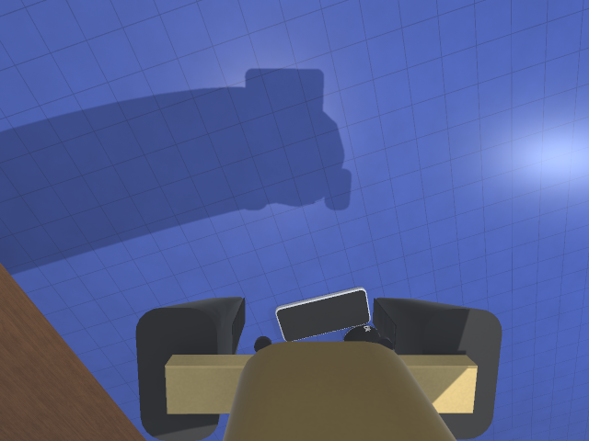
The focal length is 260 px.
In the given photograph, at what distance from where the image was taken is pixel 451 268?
0.435 metres

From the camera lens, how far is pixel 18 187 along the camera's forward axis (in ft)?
1.127

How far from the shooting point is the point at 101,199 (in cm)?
35.6

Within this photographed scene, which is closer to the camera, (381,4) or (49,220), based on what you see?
(381,4)

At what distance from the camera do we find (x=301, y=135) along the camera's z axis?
0.345 metres

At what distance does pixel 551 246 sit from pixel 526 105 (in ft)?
0.794

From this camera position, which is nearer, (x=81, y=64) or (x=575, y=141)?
(x=81, y=64)

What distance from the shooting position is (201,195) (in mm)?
364

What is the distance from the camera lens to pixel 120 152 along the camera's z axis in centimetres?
33.7

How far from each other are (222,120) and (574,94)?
0.468 m

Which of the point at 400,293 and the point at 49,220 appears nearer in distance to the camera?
the point at 49,220

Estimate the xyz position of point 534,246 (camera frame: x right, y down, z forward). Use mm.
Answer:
(393, 43, 431)

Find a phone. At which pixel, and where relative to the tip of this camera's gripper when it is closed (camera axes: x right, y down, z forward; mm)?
(323, 314), offset (41, 114, 313)

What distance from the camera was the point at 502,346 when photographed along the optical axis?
50.6 centimetres

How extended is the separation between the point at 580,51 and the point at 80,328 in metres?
0.813

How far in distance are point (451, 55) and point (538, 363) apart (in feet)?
2.001

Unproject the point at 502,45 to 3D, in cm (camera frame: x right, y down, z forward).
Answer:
(25.8, -21.7, 32.5)

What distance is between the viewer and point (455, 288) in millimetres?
449
